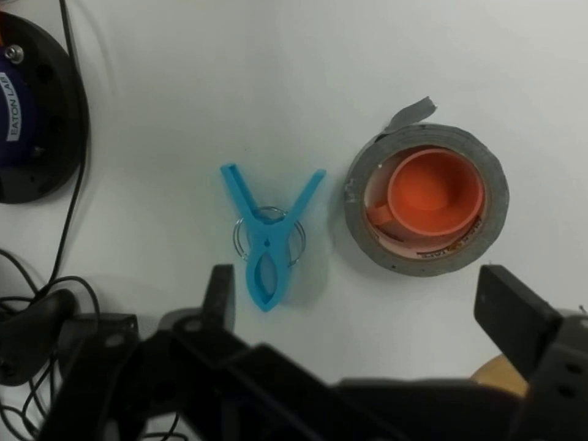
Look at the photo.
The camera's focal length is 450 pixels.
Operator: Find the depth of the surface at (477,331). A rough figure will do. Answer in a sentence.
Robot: The surface at (477,331) lies at roughly 36 cm from the camera.
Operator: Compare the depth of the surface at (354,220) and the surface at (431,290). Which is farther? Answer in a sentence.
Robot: From the camera's viewpoint, the farther of the surface at (354,220) and the surface at (431,290) is the surface at (431,290).
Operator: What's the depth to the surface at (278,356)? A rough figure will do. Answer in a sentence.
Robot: The scene depth at the surface at (278,356) is 10 cm.
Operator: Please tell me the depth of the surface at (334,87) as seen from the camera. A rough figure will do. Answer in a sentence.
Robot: Seen from the camera, the surface at (334,87) lies at a depth of 33 cm.
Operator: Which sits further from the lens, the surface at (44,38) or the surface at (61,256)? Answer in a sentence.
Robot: In this photo, of the surface at (61,256) and the surface at (44,38), the more distant one is the surface at (61,256).
